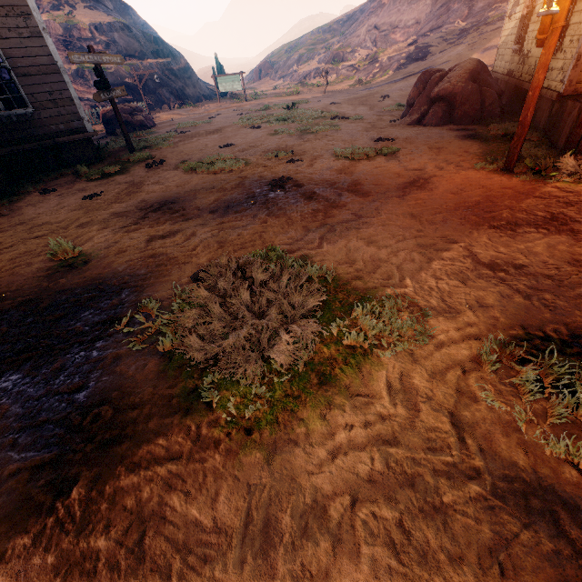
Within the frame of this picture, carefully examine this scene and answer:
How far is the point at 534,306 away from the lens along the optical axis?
2.97 metres

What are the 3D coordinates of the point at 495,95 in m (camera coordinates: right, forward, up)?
(6.82, 9.73, 6.55)

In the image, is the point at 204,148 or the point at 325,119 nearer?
the point at 204,148

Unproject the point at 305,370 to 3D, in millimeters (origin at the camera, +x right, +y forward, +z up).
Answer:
(123, 2545, -696)

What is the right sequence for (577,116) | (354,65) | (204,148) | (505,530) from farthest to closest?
(354,65) > (204,148) > (577,116) > (505,530)

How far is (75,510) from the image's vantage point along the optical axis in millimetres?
1847

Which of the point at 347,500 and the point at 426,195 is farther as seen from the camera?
the point at 426,195

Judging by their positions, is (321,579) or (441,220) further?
(441,220)

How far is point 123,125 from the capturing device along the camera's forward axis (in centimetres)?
1068

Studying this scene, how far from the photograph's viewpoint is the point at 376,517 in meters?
1.71

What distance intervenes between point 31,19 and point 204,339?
12.0 metres

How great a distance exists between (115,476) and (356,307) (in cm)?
239

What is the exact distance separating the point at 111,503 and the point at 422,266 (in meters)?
3.76

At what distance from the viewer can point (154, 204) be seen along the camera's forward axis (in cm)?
655

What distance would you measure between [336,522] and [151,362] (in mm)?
2022

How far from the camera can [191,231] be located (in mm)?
5191

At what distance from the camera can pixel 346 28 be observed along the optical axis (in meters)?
49.1

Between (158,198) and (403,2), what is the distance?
44.9 metres

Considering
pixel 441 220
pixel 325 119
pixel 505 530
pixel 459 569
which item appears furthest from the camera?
pixel 325 119

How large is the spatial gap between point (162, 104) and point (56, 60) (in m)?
18.8

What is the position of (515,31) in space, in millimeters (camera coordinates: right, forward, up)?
(8600, 11164, 9960)

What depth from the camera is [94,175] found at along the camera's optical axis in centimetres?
909

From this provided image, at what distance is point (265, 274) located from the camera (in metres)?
3.12
